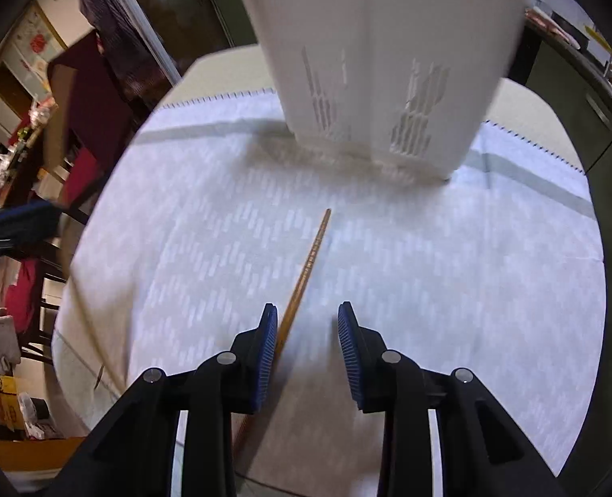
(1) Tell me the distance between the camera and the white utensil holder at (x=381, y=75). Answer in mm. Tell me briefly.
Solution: About 103 mm.
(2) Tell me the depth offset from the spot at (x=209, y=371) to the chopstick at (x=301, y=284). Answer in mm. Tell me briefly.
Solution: It's 86 mm farther away.
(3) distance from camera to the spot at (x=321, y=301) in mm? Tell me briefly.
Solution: 150 mm or so.
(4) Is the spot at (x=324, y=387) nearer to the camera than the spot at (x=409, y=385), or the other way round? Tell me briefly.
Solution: The spot at (x=409, y=385) sits closer.
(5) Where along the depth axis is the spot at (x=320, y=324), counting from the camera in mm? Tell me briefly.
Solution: It's about 146 mm away.
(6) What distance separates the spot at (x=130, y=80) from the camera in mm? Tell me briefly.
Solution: 740 mm, roughly.
